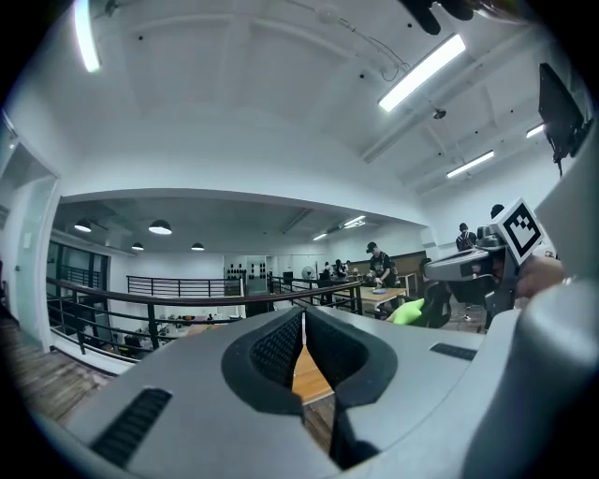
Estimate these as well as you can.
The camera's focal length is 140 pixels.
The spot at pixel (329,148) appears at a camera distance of 2342 mm.
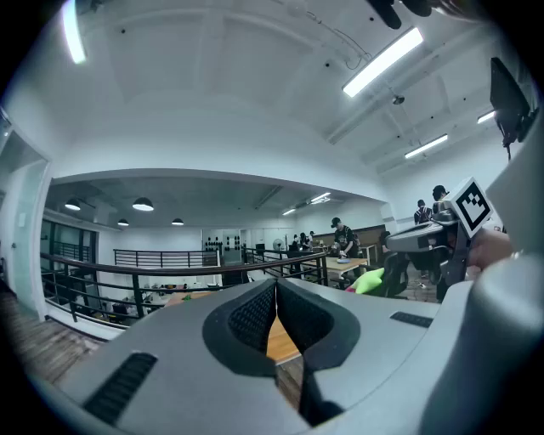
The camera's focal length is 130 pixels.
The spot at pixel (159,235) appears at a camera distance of 4966 mm.
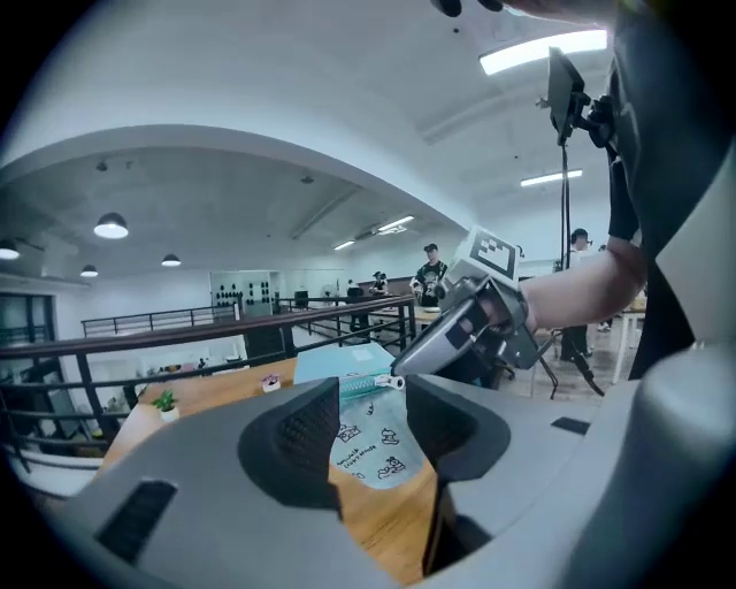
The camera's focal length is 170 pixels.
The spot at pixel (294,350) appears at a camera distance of 989 mm.
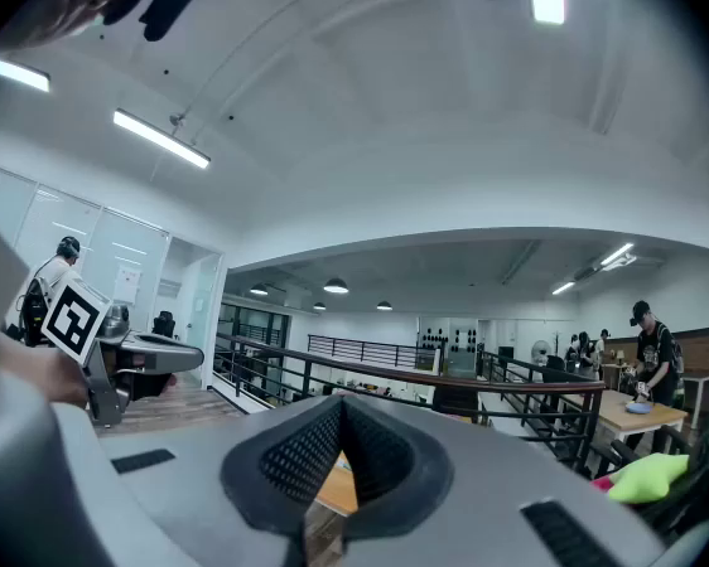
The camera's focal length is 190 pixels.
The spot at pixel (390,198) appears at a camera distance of 1826 mm.
